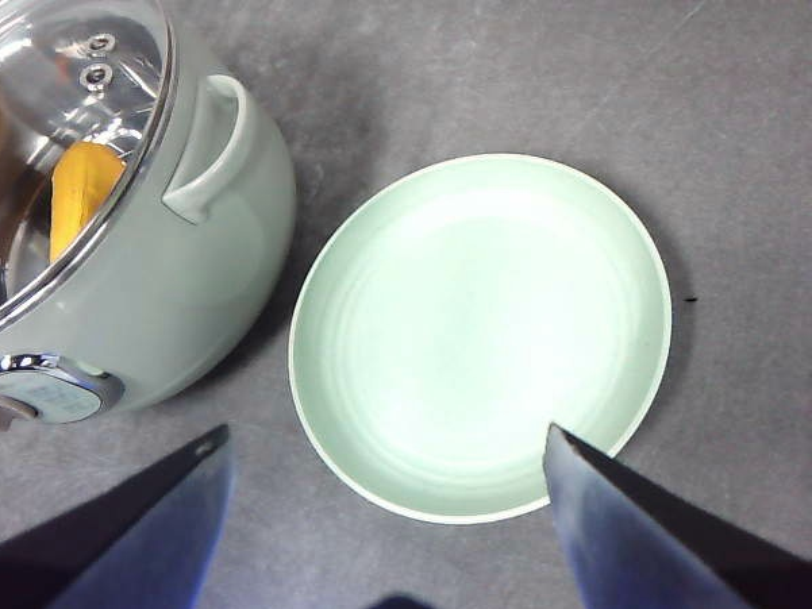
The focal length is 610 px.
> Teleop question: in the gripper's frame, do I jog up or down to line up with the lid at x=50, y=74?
Up.
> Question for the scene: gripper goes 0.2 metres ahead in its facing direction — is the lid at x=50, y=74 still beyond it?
Yes.
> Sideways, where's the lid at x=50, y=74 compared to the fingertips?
Left by 8.4 inches.
